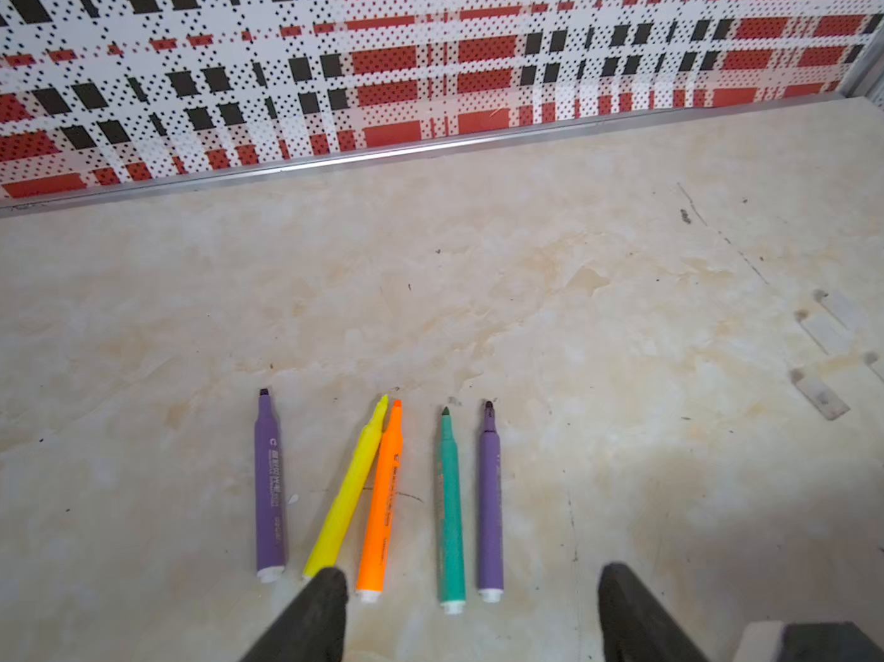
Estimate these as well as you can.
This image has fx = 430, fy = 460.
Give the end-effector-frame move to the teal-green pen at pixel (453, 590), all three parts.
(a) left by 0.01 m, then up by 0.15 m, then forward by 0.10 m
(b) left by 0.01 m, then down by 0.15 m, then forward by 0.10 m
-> (b)
